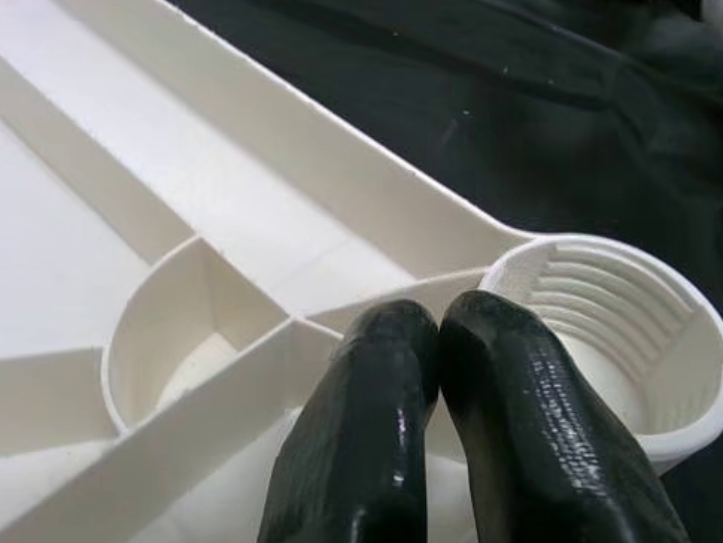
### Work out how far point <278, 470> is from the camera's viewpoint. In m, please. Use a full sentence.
Along the camera's viewing axis, point <278, 470> is 0.070 m out.

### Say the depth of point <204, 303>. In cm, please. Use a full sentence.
In camera coordinates, point <204, 303> has a depth of 15.8 cm.

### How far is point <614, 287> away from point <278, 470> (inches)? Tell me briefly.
Straight-line distance, point <614, 287> to point <278, 470>: 4.3 in.

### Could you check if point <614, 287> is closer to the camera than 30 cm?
yes

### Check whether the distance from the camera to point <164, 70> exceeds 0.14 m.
yes

